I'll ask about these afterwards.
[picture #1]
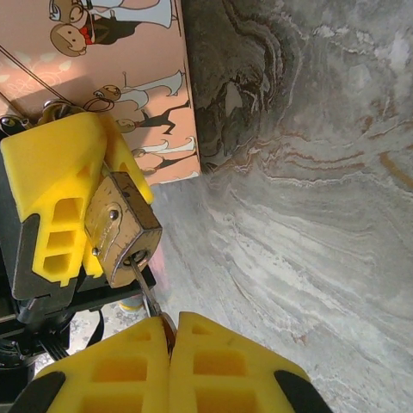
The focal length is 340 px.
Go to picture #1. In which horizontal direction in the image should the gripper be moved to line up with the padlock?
left
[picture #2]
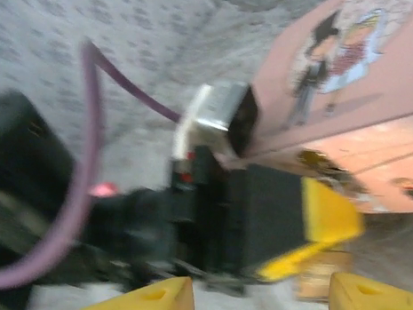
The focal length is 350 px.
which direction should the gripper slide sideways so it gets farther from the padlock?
left
